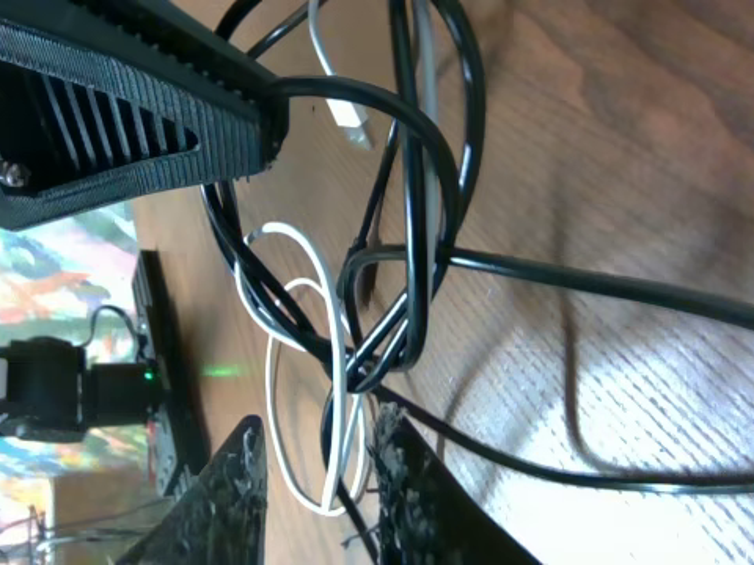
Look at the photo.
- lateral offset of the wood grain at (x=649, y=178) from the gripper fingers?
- right by 103 millimetres
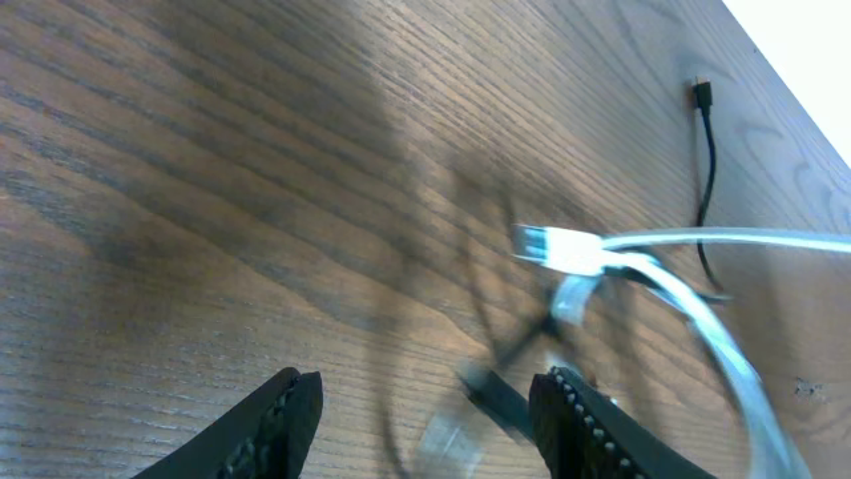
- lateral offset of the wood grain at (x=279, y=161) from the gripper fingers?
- left by 54 millimetres
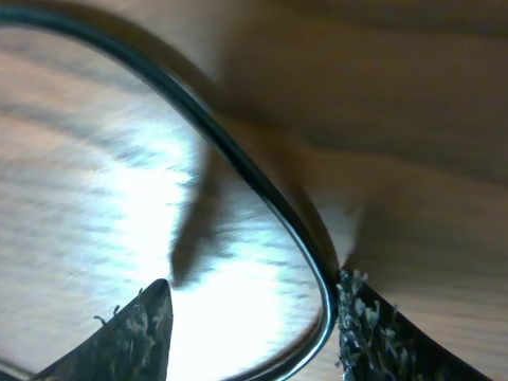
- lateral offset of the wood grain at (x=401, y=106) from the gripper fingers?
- right by 33 millimetres
